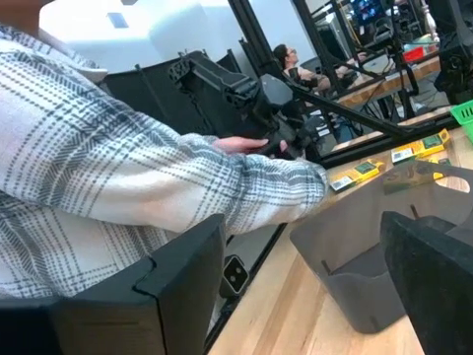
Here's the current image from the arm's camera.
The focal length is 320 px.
If the arm reached for the image centre instead of the plaid sleeve at pixel (82, 157), which way would it be off from the plaid sleeve at pixel (82, 157), left or right?
right
Suppose the photo fades out column by column, beginning on the left. Is the plaid sleeve at pixel (82, 157) gone before the middle of the picture?
yes
